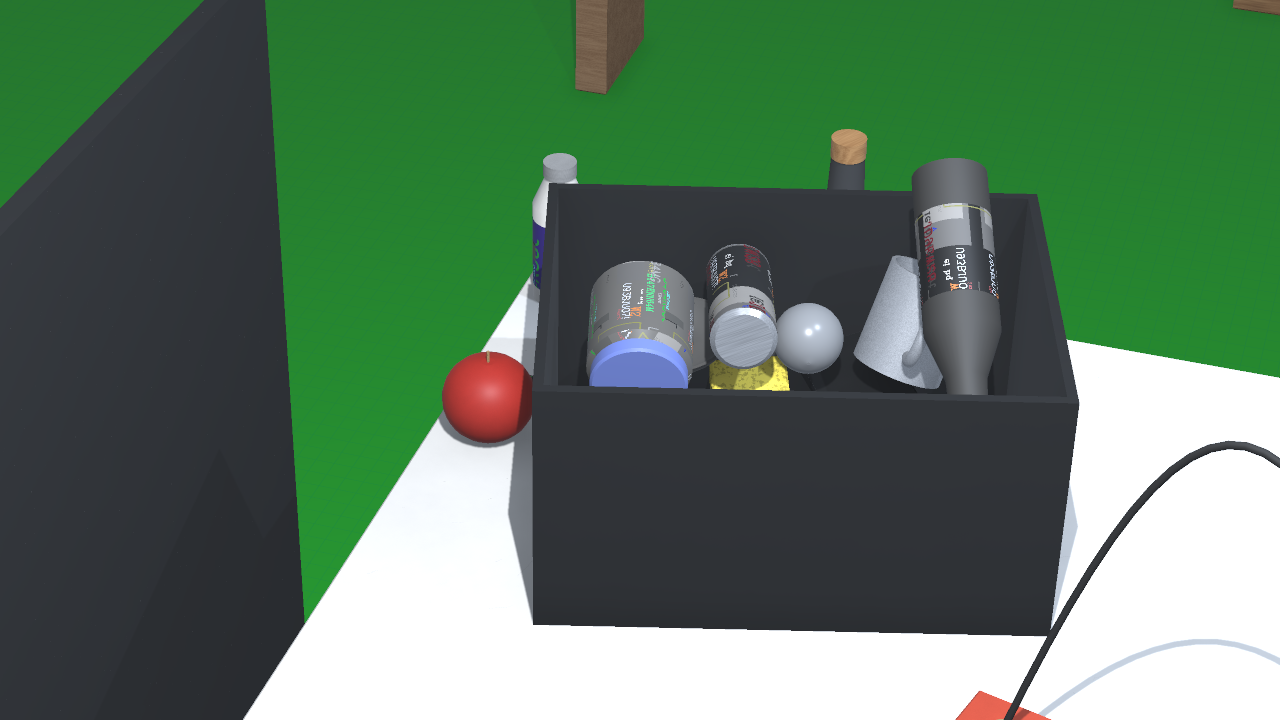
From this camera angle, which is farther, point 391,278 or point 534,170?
point 534,170

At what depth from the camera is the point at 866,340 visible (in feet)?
7.38

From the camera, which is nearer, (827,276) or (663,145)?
(827,276)

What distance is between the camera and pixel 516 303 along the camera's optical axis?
8.360ft

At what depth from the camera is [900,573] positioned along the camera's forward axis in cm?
213.5

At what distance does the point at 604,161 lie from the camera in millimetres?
4603

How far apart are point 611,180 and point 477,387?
2253 mm

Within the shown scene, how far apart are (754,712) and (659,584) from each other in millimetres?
128

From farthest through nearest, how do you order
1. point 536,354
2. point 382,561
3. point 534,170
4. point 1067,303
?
point 534,170, point 1067,303, point 382,561, point 536,354

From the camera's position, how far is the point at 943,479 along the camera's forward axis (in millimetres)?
2085

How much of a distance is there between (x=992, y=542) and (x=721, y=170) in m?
2.51

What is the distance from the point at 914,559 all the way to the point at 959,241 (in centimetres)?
24.7

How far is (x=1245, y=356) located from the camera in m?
4.16

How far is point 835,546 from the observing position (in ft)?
6.96

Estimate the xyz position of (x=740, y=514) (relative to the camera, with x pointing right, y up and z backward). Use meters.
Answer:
(0.076, -0.116, -2.106)

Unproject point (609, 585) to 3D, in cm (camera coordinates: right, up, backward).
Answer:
(-2.3, -17.3, -214.6)

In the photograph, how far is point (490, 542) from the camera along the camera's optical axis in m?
2.25

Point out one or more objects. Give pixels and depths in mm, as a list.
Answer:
- bottle (957,271): 2146 mm
- can (741,307): 2176 mm
